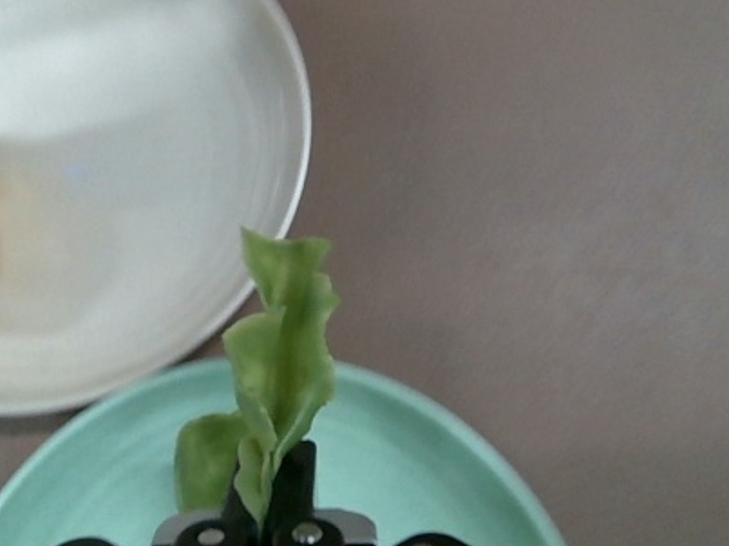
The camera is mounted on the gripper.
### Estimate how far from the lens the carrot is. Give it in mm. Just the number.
No carrot visible.

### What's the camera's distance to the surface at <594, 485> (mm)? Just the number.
244

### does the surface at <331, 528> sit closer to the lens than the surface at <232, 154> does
Yes.

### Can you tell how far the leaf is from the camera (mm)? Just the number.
152

